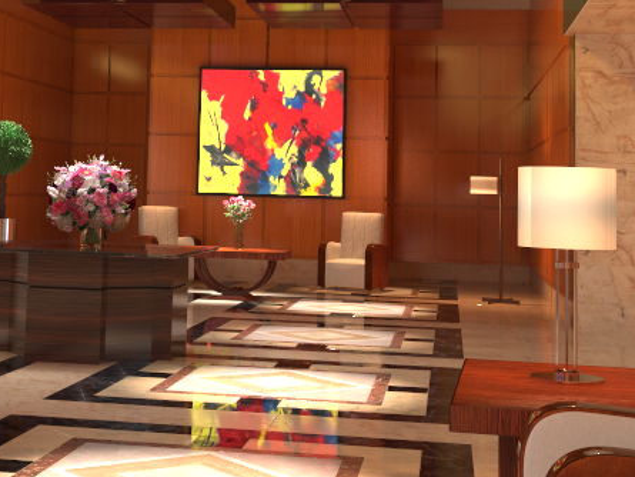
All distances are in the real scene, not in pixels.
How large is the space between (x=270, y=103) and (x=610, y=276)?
20.6ft

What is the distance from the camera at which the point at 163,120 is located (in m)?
17.1

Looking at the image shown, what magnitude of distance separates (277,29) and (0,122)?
13.5 ft

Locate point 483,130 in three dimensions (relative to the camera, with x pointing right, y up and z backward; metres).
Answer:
(2.43, 1.59, -18.86)

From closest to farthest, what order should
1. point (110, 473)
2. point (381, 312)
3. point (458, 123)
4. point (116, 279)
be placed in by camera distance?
point (110, 473), point (116, 279), point (381, 312), point (458, 123)

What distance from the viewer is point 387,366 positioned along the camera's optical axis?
29.5 feet

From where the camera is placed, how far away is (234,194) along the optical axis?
16970 millimetres

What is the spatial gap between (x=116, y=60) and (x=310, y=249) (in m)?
4.82

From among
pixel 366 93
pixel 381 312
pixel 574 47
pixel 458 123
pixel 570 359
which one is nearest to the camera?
pixel 570 359

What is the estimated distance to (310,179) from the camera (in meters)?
16.9

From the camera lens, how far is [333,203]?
55.5 ft

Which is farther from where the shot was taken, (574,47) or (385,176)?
(385,176)

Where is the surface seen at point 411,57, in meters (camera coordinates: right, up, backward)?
(1.41, 2.69, -18.91)

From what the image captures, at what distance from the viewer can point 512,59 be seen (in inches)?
739

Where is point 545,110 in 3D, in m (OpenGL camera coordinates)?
(2.66, 1.50, -14.99)

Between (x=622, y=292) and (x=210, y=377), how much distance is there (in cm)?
517

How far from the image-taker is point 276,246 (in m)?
17.0

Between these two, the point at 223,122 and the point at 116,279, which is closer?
the point at 116,279

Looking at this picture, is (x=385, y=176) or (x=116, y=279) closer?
(x=116, y=279)

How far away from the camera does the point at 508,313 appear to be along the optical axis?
44.7 ft

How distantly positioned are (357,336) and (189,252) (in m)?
2.54

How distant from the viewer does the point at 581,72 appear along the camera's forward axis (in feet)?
39.1

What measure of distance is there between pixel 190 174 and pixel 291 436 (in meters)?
11.1
